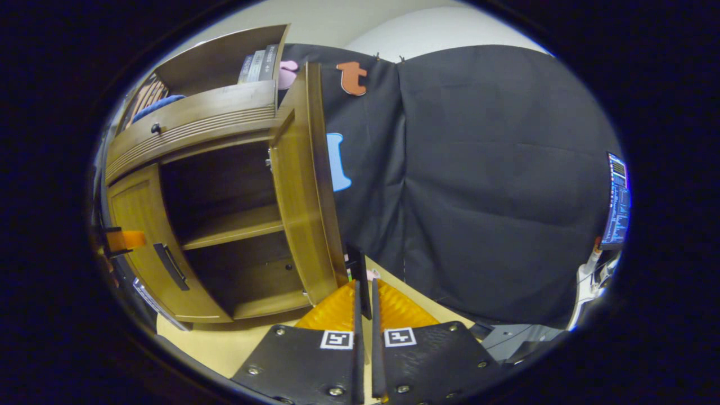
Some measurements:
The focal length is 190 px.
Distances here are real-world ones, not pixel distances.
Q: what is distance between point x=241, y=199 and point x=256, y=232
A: 27.7 cm
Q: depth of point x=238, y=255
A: 60.0 cm
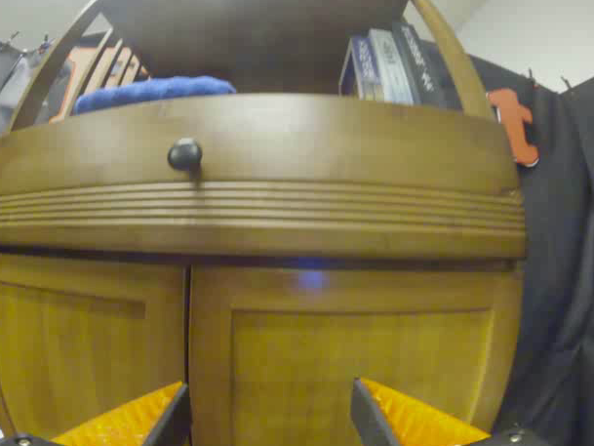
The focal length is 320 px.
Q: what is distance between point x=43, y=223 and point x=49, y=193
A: 2.7 cm
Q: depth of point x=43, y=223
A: 17.9 cm
